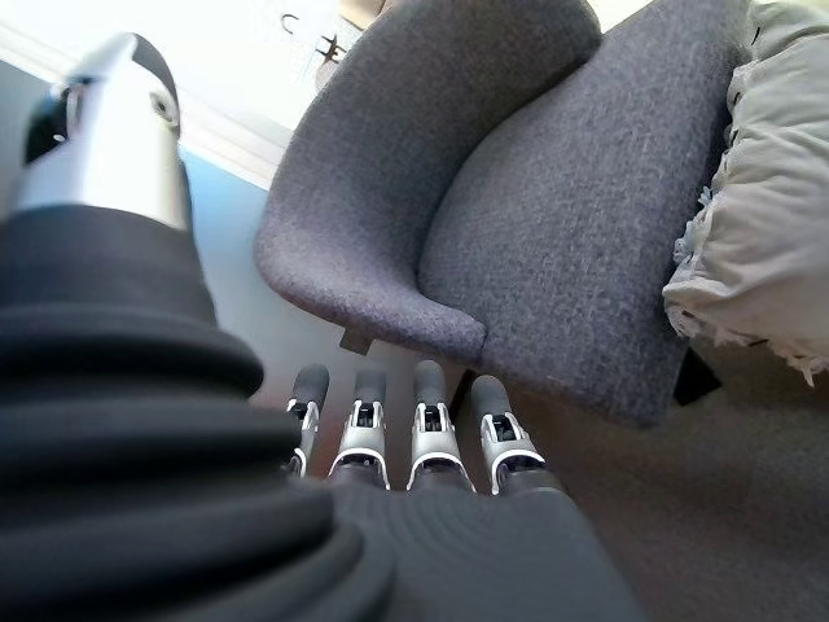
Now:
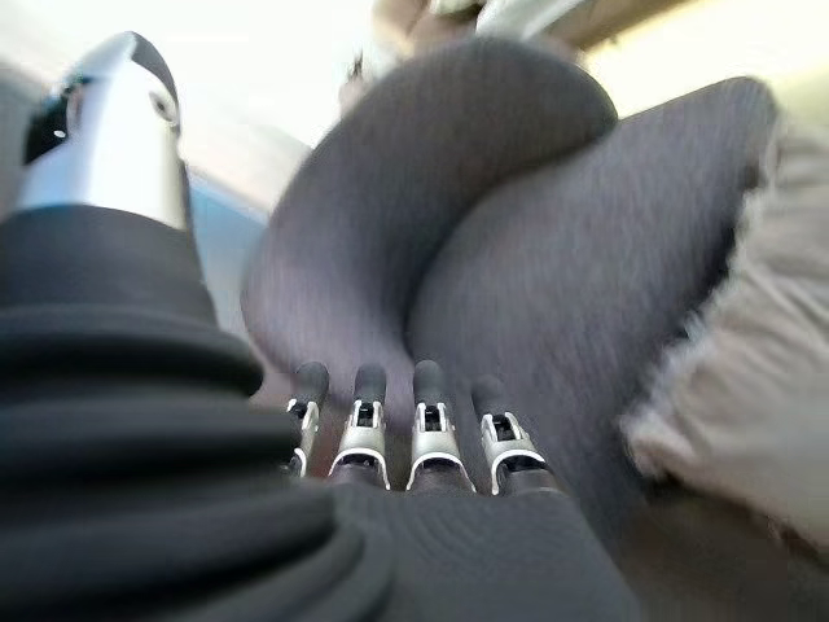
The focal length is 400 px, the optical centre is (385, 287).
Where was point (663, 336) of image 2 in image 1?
[679, 201]
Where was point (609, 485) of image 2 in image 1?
[646, 341]
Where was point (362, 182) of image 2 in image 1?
[358, 142]
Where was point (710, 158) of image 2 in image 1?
[697, 40]
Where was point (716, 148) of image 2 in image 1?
[702, 31]
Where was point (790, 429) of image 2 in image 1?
[809, 246]
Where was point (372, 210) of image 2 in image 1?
[371, 169]
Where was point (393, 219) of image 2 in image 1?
[392, 176]
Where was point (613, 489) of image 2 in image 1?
[650, 344]
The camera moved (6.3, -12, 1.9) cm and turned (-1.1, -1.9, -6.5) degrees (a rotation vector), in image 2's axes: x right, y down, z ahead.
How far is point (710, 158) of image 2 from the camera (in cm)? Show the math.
Match in image 1: (697, 40)
Lens distortion: too large to triangulate
Estimated depth ≈ 47.3 cm
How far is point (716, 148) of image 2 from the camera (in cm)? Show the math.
Match in image 1: (702, 31)
Lens distortion: too large to triangulate
Estimated depth ≈ 47.4 cm
